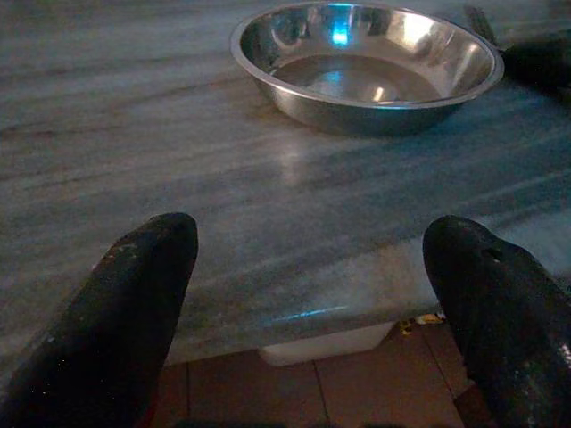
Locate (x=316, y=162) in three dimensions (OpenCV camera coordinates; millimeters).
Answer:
(12, -22, 161)

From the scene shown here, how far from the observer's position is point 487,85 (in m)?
0.171

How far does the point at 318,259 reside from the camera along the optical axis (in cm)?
12.5

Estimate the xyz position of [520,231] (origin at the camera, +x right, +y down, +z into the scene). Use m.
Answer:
(0.091, 0.007, 0.140)

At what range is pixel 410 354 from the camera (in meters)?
0.828

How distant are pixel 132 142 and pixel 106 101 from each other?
0.043 meters

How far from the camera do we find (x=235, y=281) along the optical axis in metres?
0.117

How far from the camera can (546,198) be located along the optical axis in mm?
154

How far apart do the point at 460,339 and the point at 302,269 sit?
54mm

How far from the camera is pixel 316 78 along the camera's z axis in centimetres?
21.7

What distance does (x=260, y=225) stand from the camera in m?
0.134

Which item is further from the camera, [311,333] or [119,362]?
[311,333]

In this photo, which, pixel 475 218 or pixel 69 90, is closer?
pixel 475 218

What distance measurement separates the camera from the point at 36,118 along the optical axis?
0.575 feet

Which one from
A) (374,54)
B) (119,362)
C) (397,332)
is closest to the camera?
(119,362)

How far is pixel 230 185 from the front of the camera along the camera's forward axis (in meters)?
0.149

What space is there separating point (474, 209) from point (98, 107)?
184 millimetres

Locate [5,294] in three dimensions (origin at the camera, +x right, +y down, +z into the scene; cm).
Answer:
(-8.7, 2.5, 11.1)

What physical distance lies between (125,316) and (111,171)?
0.349ft

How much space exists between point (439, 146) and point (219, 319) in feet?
0.428

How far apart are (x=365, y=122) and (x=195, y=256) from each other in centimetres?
9.9

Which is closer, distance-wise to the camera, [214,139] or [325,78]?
[214,139]

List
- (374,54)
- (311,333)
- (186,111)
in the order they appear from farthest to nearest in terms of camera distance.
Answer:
1. (374,54)
2. (186,111)
3. (311,333)
